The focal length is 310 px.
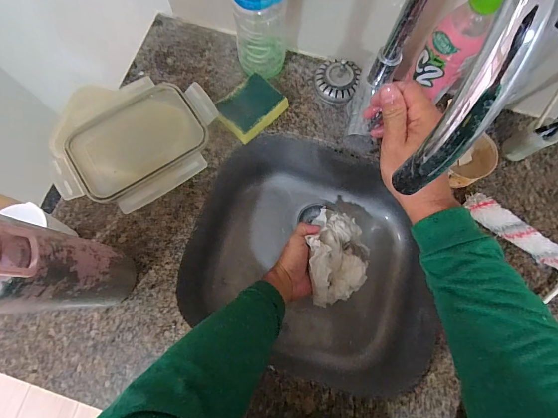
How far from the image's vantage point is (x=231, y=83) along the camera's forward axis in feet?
1.705

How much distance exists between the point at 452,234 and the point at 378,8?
0.326 metres

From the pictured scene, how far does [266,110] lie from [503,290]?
371 millimetres

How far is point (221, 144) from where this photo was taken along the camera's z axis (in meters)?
0.491

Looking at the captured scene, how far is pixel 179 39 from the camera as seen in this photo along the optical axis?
0.541 m

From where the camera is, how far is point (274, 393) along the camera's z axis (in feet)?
1.302

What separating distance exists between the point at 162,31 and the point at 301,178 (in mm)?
378

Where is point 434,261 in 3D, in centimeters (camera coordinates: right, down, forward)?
(15.4, 5.2, 30.7)

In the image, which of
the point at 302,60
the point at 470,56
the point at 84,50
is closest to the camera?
the point at 470,56

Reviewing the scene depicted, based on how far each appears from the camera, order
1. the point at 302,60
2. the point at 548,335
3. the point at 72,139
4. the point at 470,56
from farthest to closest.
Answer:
the point at 302,60 → the point at 72,139 → the point at 470,56 → the point at 548,335

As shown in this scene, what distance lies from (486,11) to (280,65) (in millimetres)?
289

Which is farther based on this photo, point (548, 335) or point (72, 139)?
point (72, 139)

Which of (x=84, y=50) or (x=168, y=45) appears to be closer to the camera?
(x=168, y=45)

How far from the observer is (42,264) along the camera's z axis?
0.249 metres

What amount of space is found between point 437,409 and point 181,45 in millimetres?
673

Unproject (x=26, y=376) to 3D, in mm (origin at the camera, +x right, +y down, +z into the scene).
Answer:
(-324, 215, 397)

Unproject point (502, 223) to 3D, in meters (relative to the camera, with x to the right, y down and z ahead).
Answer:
(0.314, 0.020, 0.433)

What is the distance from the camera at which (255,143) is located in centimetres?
63.3

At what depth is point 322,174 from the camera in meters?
0.684

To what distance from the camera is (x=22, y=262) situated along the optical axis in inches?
9.12

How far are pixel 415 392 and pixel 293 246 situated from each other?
0.257 m

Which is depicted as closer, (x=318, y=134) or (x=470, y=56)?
(x=470, y=56)

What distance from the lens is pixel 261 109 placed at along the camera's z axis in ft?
1.556
